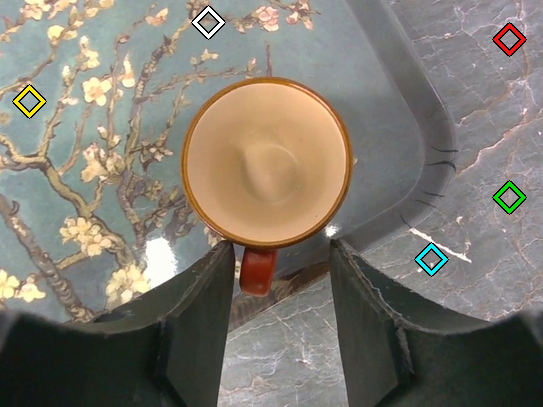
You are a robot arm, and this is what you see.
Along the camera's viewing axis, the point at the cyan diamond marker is 8 inches out.
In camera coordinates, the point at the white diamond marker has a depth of 8 inches.
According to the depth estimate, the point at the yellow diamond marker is 8 inches from the camera.
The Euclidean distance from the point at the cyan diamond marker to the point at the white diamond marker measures 7 inches.
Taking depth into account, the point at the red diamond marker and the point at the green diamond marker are 3 inches apart.
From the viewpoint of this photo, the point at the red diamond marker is 8 inches away.
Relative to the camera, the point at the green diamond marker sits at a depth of 8 inches.
